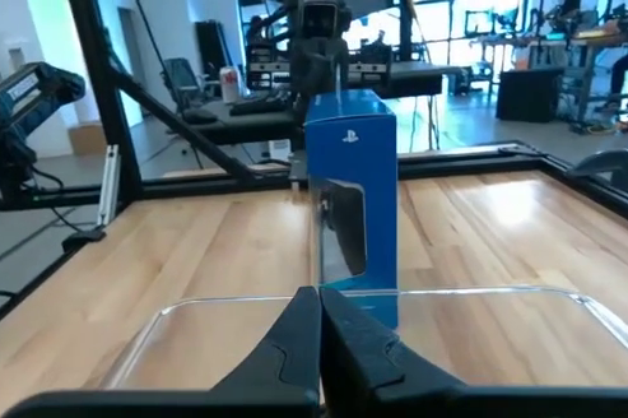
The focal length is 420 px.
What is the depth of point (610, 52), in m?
3.861
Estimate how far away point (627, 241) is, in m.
0.458
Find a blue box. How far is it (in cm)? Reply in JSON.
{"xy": [350, 126], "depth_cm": 29.1}
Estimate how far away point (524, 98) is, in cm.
424.3
